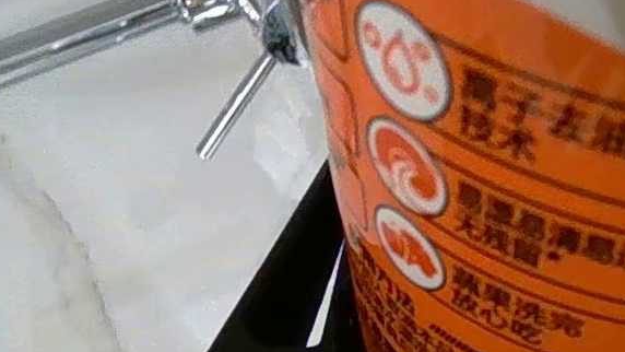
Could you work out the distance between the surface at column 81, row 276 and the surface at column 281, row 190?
16.8 cm

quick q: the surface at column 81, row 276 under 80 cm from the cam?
yes

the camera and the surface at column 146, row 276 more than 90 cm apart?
no

